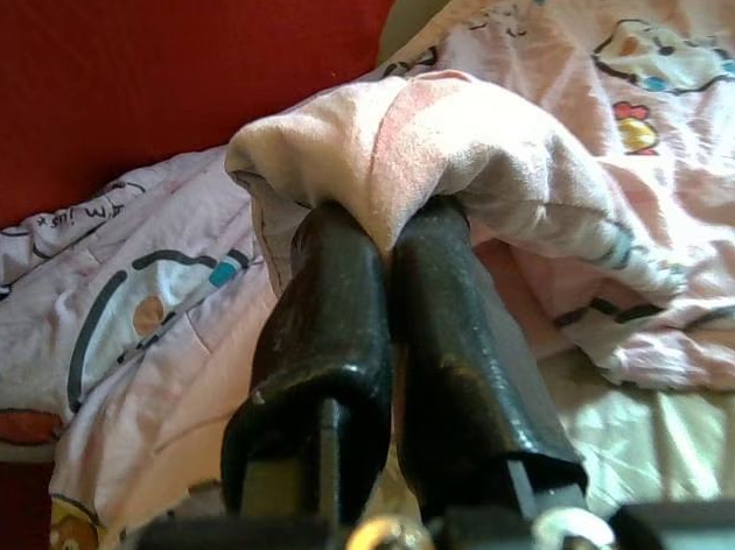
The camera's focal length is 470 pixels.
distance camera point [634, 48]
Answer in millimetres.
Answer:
The camera is 653 mm from point [634, 48].
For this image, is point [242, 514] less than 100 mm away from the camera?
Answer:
yes
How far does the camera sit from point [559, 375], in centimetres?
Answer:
Maybe 36.6 cm.
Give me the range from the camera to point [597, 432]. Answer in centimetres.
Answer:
It's about 34.2 cm away.
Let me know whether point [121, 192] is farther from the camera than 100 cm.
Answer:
no
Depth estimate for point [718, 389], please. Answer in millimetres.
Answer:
Close to 359 mm.
